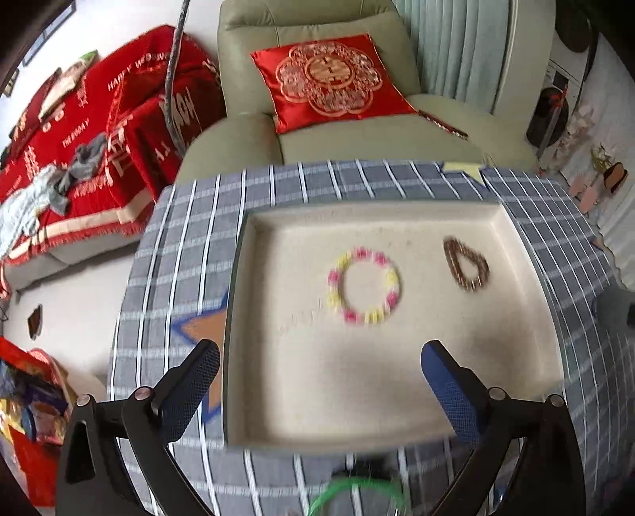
Input: In terms of distance from the camera, does pixel (391, 239) exceed pixel (398, 441)?
Output: Yes.
Input: In terms of distance from the camera, does pixel (133, 231) exceed pixel (187, 175)?
Output: Yes.
Input: In terms of distance from the camera, does pixel (344, 290) exceed pixel (195, 255)?
Output: No.
Input: Is it more than 0.11 m from the camera to pixel (325, 236)?
Output: Yes.
Input: Length of the straight line joining pixel (187, 175) and pixel (325, 236)? No need to be exact.
Output: 0.36 m.
Input: If you measured straight from pixel (398, 441) to pixel (195, 255) with a ruler, what would you get? No need to be exact.
Output: 0.26 m.
Input: Pixel (391, 239) and pixel (344, 290): distance? No need to be exact.
Output: 0.08 m.
